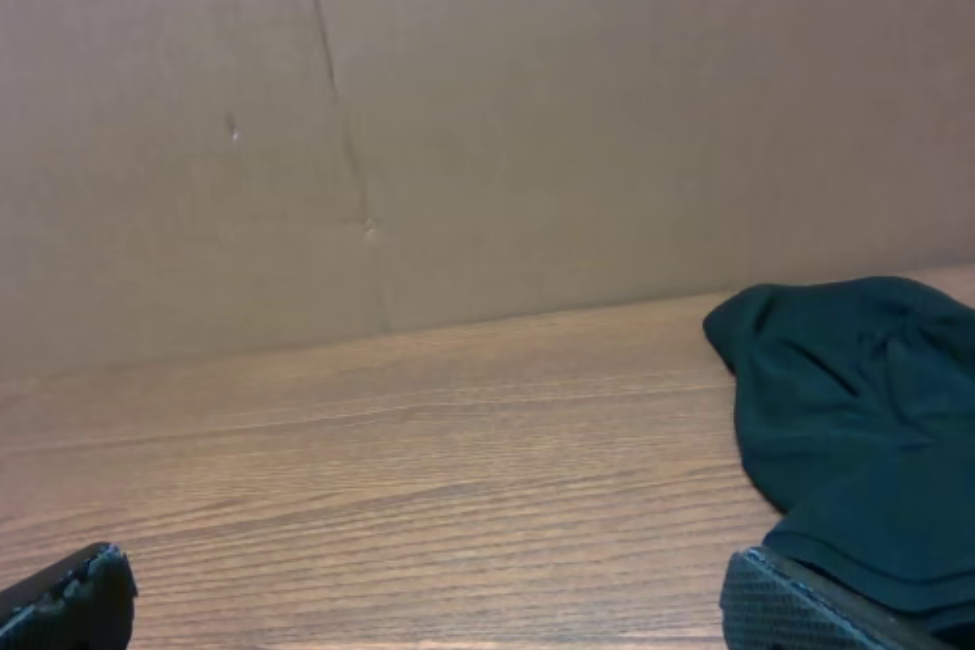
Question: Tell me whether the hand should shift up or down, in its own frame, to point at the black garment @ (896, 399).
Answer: down

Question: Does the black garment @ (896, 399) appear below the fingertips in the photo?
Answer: no

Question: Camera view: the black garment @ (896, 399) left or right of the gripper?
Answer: right

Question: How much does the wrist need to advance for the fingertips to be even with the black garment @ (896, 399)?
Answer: roughly 26.5 cm

